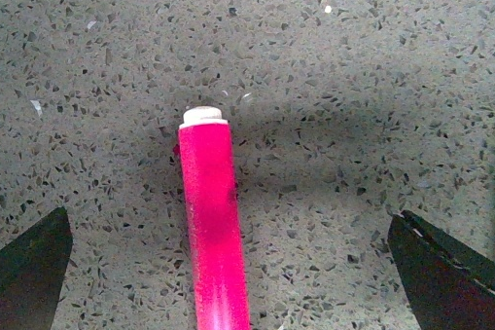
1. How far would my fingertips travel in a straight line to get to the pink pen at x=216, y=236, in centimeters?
0.9 centimeters.
